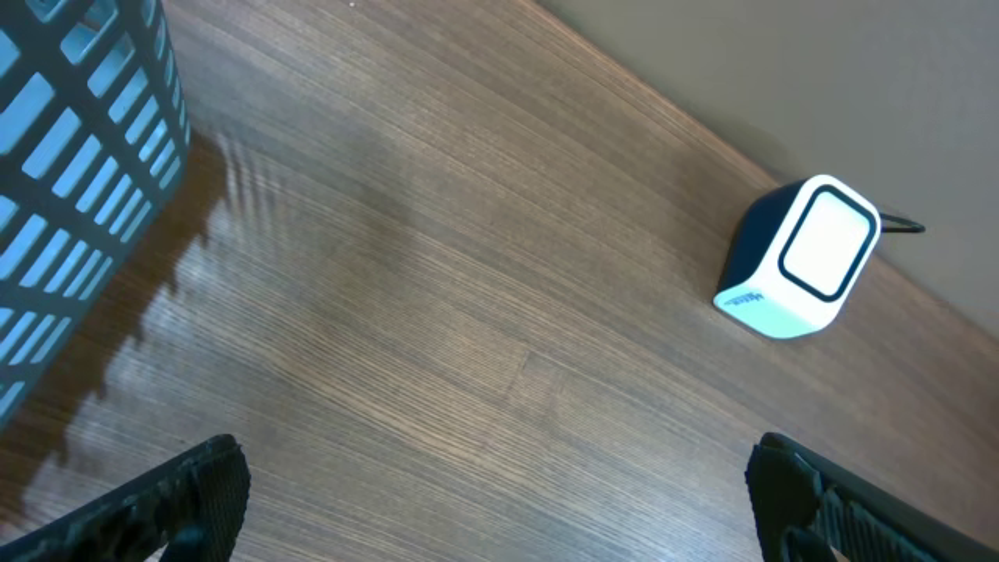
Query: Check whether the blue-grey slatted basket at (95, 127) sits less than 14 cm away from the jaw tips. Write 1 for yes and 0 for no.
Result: 0
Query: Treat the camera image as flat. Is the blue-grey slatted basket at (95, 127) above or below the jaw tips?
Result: above
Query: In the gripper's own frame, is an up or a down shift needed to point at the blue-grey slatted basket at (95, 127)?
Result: up
